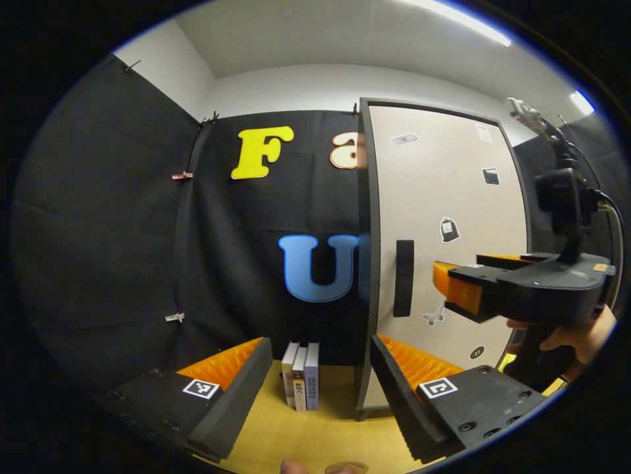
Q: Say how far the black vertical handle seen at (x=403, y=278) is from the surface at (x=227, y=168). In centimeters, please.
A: 89.3
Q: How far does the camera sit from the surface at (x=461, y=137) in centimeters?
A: 33.4
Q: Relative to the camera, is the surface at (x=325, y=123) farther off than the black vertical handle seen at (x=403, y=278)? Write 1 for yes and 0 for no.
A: 1
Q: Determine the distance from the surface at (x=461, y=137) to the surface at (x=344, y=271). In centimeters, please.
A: 63.9
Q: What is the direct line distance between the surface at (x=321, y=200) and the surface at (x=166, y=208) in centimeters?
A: 66.9
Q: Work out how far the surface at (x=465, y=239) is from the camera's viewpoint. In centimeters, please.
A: 32.7
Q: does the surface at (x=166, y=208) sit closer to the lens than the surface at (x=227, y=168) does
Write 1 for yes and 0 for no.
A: 1
